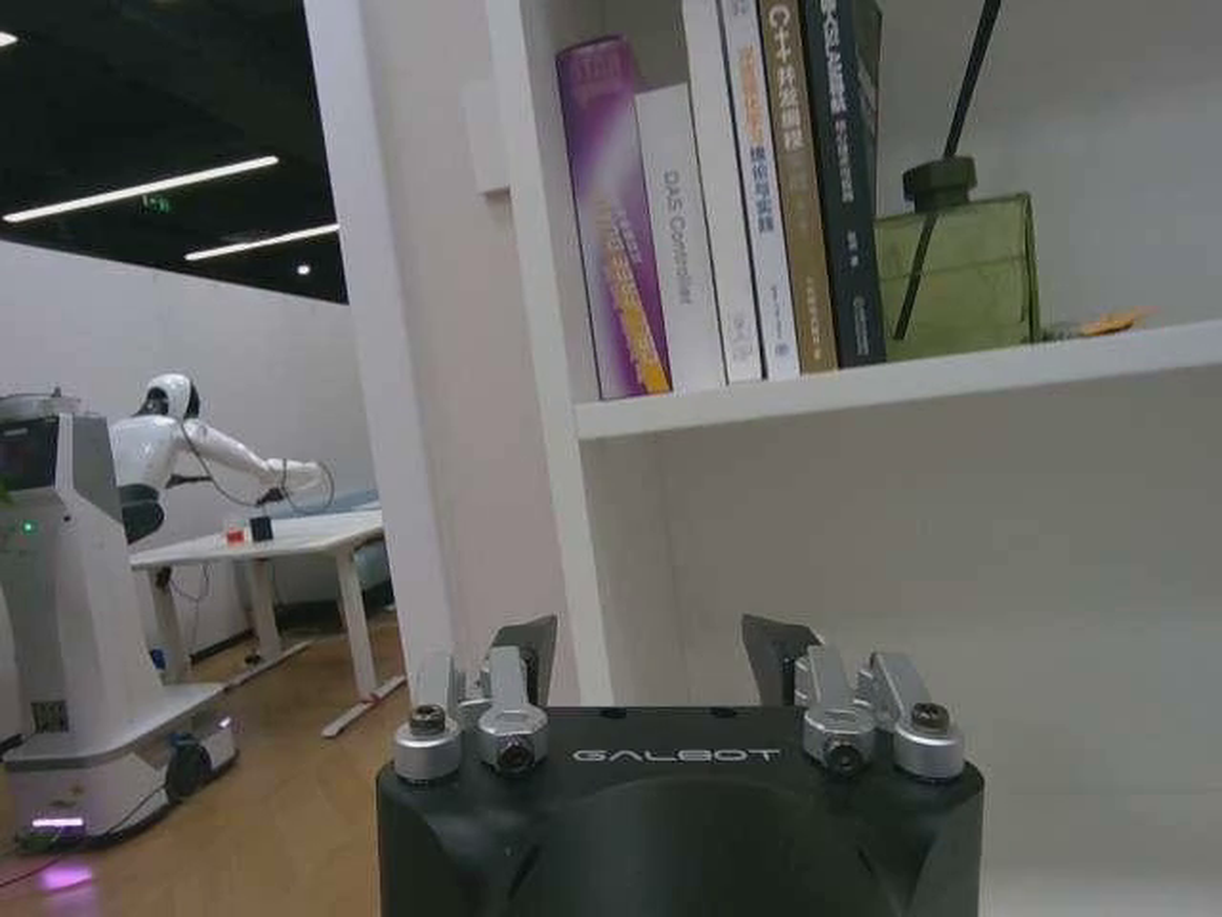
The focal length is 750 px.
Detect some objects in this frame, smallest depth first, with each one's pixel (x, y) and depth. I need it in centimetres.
- black book: [842, 37], 39.0 cm
- brown book: [781, 25], 39.4 cm
- white book: [741, 27], 39.9 cm
- white book: [709, 88], 40.6 cm
- white book: [673, 174], 42.0 cm
- purple book: [598, 79], 42.4 cm
- green glass bottle: [978, 289], 44.0 cm
- white robot: [147, 446], 253.7 cm
- white table: [338, 535], 300.1 cm

